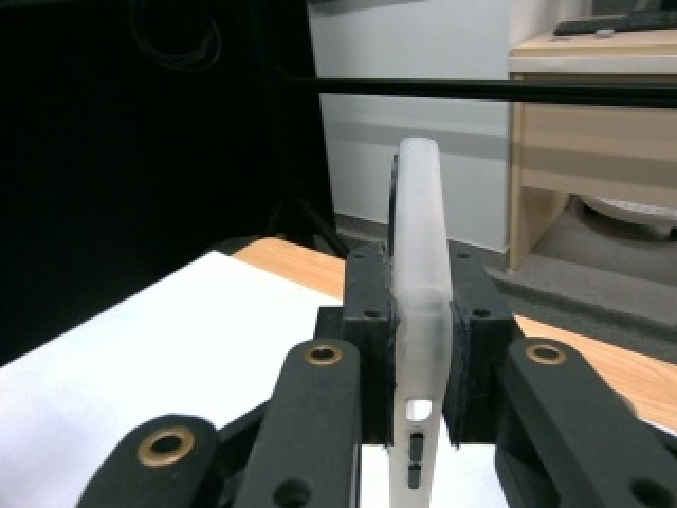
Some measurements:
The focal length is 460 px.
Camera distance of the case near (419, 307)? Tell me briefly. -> Depth: 0.08 meters.
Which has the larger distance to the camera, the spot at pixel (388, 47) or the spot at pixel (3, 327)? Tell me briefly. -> Probably the spot at pixel (388, 47).
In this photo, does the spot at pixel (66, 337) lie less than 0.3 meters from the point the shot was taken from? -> no
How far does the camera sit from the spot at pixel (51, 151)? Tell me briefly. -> About 1.17 meters.
